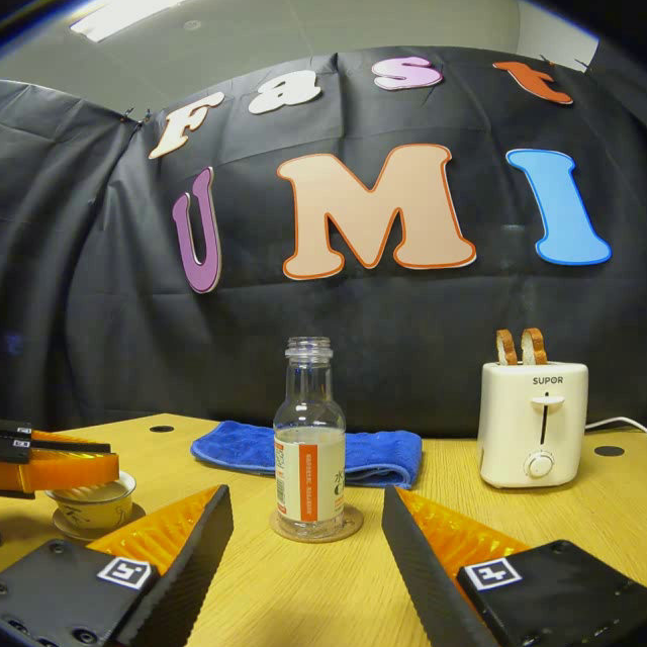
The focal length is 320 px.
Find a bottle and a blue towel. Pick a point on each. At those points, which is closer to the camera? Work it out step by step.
Bottle: pixel (311, 418), depth ≈ 25.6 cm
Blue towel: pixel (383, 453), depth ≈ 39.9 cm
Compare the depths: 25.6 < 39.9
Closer to the camera: bottle
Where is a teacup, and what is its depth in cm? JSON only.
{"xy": [96, 506], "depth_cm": 18.4}
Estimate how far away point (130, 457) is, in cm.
46.1
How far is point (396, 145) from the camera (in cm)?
53.1
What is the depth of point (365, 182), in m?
0.559
